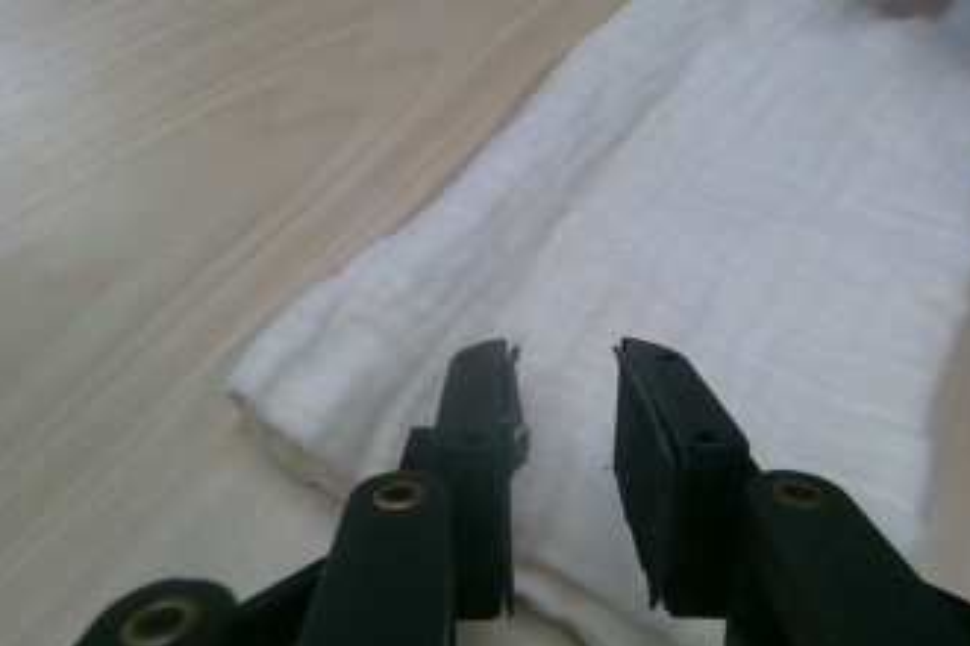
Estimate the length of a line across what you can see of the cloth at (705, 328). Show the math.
Physical size: about 15.1 cm
Endpoints: (516, 120), (909, 553)
Apparent size = sqrt((909 - 516)^2 + (553 - 120)^2) = 585 px
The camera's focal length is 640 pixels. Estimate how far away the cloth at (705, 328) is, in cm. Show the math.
Depth = focal length * physical size / apparent size = 640 * 15.1 / 585 = 16.5 cm
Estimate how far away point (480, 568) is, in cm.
7.5
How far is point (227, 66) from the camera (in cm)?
18.4
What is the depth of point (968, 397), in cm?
17.8
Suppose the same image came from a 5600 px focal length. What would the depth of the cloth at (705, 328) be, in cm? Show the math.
Depth = focal length * physical size / apparent size = 5600 * 15.1 / 585 = 144.5 cm
